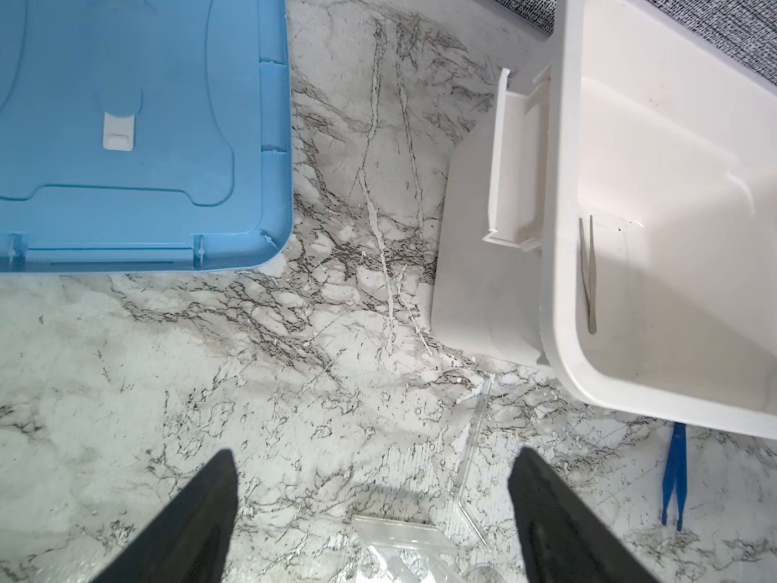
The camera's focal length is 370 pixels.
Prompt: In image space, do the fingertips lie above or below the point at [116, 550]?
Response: above

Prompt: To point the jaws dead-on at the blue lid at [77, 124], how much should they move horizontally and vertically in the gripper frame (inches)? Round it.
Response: left: 8 inches, then up: 2 inches

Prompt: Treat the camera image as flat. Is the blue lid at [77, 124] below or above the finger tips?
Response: above

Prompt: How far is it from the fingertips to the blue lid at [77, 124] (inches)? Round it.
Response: 12 inches

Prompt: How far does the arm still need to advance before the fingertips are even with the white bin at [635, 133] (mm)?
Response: 273 millimeters

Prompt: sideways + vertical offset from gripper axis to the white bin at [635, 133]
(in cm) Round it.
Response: right: 23 centimeters, then up: 3 centimeters

